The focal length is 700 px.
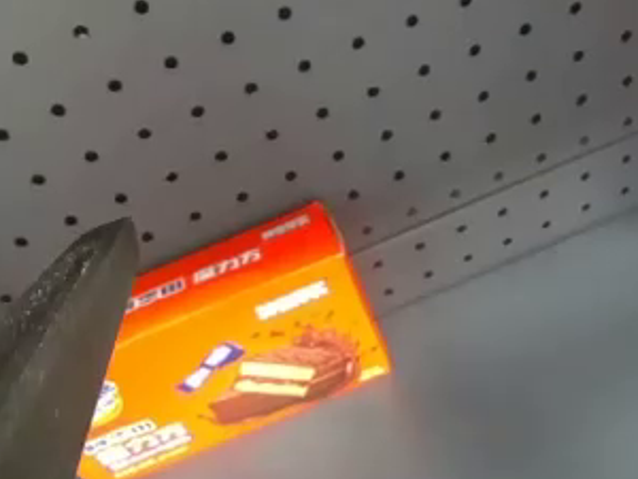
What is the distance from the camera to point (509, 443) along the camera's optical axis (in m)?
0.321

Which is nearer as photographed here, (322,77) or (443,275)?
(322,77)

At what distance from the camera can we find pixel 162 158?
298mm

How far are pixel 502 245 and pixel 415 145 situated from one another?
92 millimetres

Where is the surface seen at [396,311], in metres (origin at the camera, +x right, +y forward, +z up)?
(0.044, 0.390, -0.041)

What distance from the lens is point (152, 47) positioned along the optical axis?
26.9 cm

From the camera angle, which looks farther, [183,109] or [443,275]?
[443,275]

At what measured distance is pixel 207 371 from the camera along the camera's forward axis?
0.326m

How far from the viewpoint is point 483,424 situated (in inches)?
13.05

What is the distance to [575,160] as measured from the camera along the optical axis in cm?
36.2

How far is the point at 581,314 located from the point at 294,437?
0.540 ft

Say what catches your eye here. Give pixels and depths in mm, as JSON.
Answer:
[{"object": "orange box", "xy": [239, 343], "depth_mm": 321}]

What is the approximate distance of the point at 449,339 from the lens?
1.214 feet

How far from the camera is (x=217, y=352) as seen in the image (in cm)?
32.0

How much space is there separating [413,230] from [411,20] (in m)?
0.111

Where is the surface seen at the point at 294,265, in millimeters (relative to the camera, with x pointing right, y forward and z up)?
(-10, 304, -12)

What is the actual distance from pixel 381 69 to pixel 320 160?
0.162ft

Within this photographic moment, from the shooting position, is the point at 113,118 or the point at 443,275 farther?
the point at 443,275
